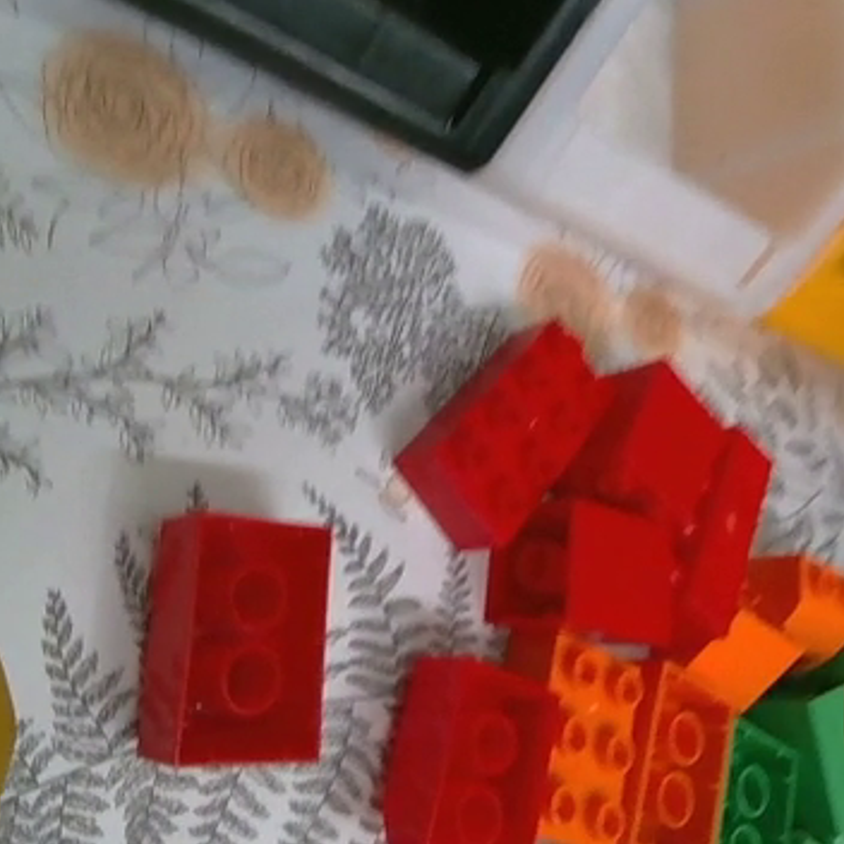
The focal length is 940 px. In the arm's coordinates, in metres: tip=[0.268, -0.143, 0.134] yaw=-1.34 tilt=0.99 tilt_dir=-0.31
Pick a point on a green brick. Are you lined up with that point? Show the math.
Green brick: at (811, 725)
Spot straight below the gripper: (58, 682)
Gap right in the picture ≈ 0.209 m
Gap up in the picture ≈ -0.015 m
Picture right, in the arm's axes = (cos(yaw), sin(yaw)) = (cos(-1.34), sin(-1.34)) = (0.229, -0.973)
Picture up, in the arm's axes = (-sin(yaw), cos(yaw)) = (0.973, 0.229)
Move = gap right × picture right + gap up × picture up = 0.209 × (0.229, -0.973) + (-0.015) × (0.973, 0.229) = (0.033, -0.207) m
New position = tip + move = (0.268, -0.143) + (0.033, -0.207) = (0.301, -0.350) m
Length of the move = √(0.033² + (-0.207)²) = 0.210 m
Lined up (within 0.02 m)? 0.210 ≥ 0.02, so no
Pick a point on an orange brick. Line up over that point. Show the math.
Orange brick: at (751, 658)
Spot straight below the gripper: (58, 682)
Gap right in the picture ≈ 0.192 m
Gap up in the picture ≈ 0.003 m
Picture right, in the arm's axes = (cos(yaw), sin(yaw)) = (cos(-1.34), sin(-1.34)) = (0.229, -0.973)
Picture up, in the arm's axes = (-sin(yaw), cos(yaw)) = (0.973, 0.229)
Move = gap right × picture right + gap up × picture up = 0.192 × (0.229, -0.973) + 0.003 × (0.973, 0.229) = (0.047, -0.186) m
New position = tip + move = (0.268, -0.143) + (0.047, -0.186) = (0.315, -0.329) m
Length of the move = √(0.047² + (-0.186)²) = 0.192 m
Lined up already (within 0.02 m)? 0.192 ≥ 0.02, so no
